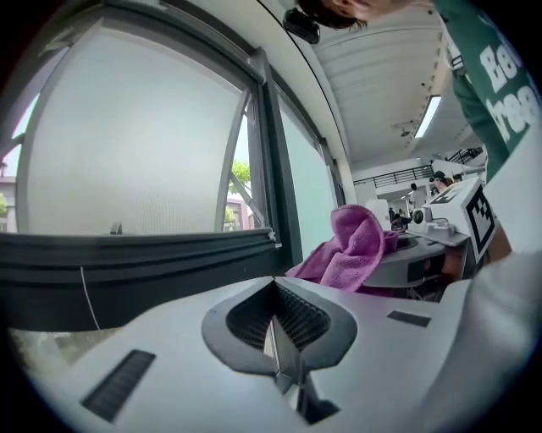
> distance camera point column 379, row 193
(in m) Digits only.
2.92
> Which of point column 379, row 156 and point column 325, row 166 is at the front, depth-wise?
point column 325, row 166
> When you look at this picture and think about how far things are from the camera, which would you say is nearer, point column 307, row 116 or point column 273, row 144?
point column 273, row 144
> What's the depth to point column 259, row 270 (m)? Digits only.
0.30
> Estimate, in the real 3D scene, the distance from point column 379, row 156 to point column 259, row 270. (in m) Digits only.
4.45
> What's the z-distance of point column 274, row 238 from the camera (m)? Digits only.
0.35
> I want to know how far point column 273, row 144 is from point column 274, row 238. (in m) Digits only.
0.33
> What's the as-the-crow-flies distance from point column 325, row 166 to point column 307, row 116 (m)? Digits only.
0.76
